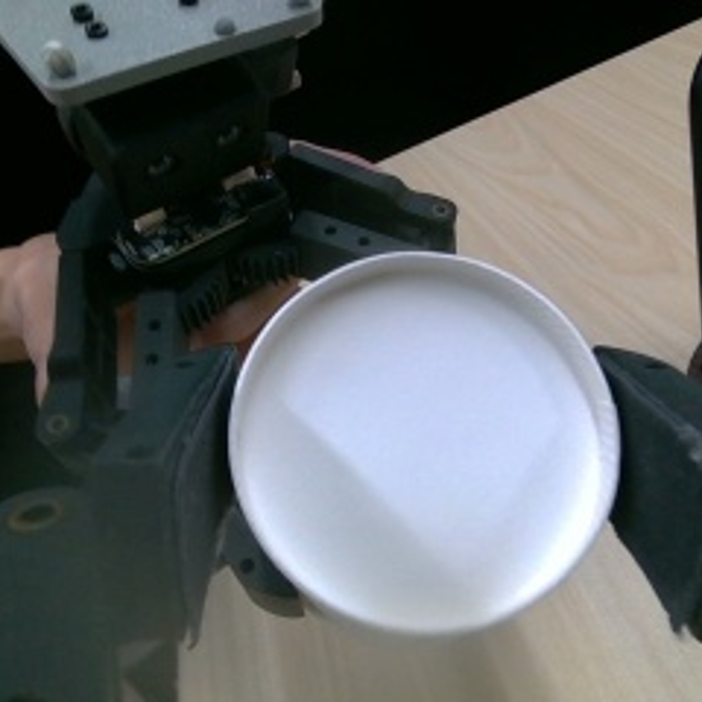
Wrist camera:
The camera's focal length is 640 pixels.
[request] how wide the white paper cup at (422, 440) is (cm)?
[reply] about 5.0 cm
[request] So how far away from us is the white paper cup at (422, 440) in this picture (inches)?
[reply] about 3.3 in
